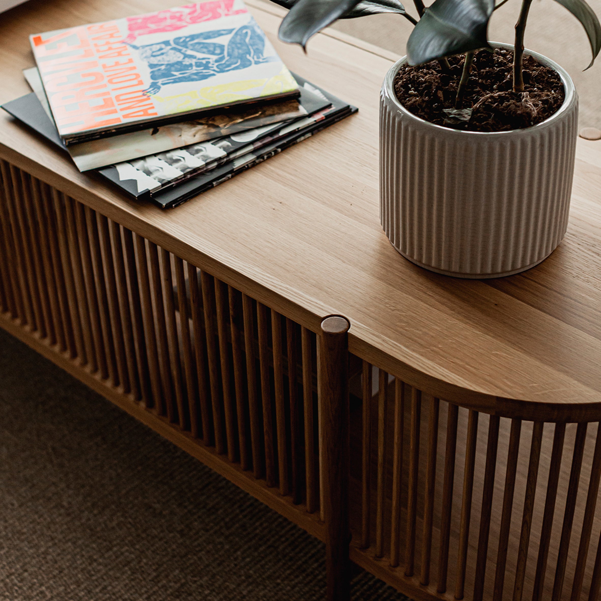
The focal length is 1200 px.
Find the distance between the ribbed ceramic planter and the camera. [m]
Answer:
1.35
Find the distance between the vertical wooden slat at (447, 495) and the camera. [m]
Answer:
1.44
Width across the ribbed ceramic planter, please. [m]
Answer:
0.22
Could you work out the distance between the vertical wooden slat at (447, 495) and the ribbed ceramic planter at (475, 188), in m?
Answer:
0.37
